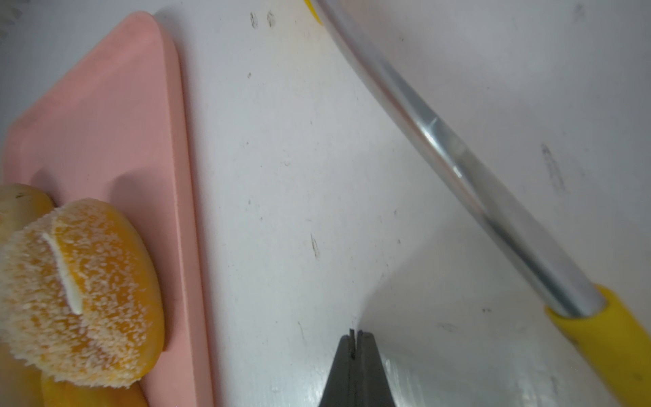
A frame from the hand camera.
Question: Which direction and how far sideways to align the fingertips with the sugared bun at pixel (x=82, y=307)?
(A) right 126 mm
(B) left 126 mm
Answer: (B) left 126 mm

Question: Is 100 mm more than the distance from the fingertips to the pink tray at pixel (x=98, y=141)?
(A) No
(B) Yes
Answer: (A) No

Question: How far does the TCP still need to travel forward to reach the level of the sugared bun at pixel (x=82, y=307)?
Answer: 15 mm

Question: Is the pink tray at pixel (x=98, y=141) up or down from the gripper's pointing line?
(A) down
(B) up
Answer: (B) up

